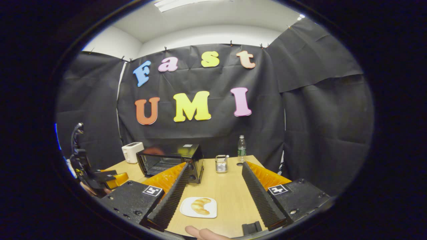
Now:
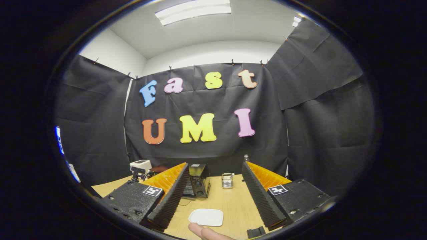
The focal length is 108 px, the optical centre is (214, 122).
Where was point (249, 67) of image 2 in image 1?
[248, 49]
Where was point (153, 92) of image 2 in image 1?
[147, 72]
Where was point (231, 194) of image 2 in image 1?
[224, 179]
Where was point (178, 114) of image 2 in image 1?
[172, 92]
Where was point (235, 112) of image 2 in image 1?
[232, 90]
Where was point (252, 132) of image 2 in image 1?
[248, 112]
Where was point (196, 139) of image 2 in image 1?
[190, 118]
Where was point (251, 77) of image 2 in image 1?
[250, 58]
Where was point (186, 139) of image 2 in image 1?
[179, 118]
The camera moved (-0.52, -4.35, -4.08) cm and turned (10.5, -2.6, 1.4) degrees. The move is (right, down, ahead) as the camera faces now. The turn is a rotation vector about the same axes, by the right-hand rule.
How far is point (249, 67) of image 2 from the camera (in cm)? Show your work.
In image 1: (248, 49)
Lens distortion: too large to triangulate
Depth by eye ~ 119.4 cm
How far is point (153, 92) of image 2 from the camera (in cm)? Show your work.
In image 1: (147, 72)
Lens distortion: too large to triangulate
Depth by eye ~ 114.4 cm
